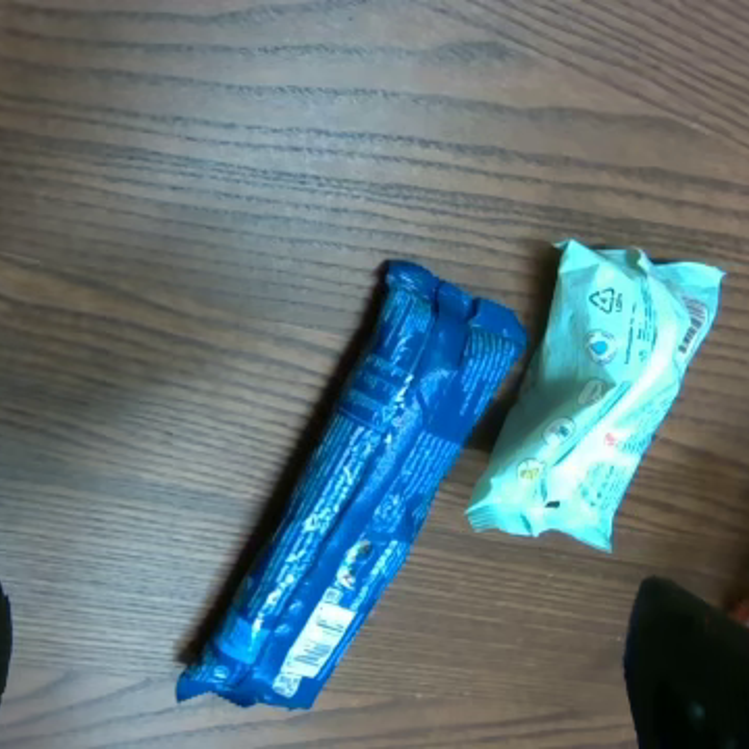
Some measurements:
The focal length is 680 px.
On a slide of this picture viewed from its printed side, which way from the long blue packet at pixel (452, 340) is the barcode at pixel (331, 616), left or right?
Left.
Would a rightward swipe starting at the long blue packet at pixel (452, 340), as seen by the camera, head toward the barcode?
No.
Tearing strips off a print of this image starting at its top, which of the long blue packet at pixel (452, 340) or the barcode is torn away first?
The long blue packet.
If the picture were flipped upside down, would the long blue packet at pixel (452, 340) be above the barcode?
No.
